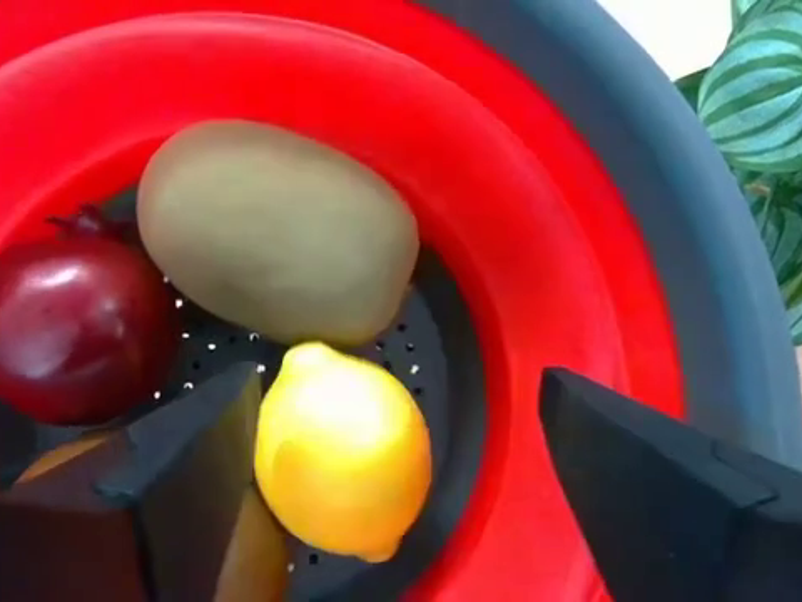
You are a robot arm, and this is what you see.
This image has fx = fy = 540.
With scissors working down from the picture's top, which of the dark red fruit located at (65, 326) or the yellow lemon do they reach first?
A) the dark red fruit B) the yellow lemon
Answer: A
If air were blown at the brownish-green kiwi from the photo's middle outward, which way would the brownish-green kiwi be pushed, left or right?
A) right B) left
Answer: B
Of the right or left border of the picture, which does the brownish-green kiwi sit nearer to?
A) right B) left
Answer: B
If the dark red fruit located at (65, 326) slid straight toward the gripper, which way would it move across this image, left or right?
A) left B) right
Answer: B
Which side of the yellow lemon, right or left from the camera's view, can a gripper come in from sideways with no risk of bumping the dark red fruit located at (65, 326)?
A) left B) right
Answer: B
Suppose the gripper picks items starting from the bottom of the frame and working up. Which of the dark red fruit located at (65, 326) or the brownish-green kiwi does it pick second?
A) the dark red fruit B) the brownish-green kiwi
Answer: B
